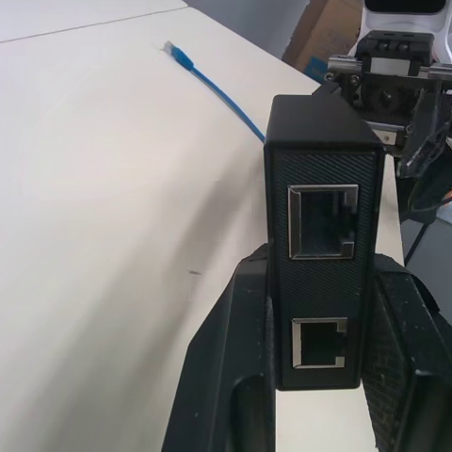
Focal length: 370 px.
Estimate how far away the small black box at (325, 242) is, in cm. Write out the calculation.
True size ≈ 2.1 cm
Opposite edges: (268, 242), (375, 242)
Size in pixels = 375 − 268 = 107 px
Distance = focal length × true size / size in pixels = 370 × 2.1 / 107 = 7.3 cm
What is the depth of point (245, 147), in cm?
36.6
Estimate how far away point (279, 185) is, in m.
0.07
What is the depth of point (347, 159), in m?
0.07
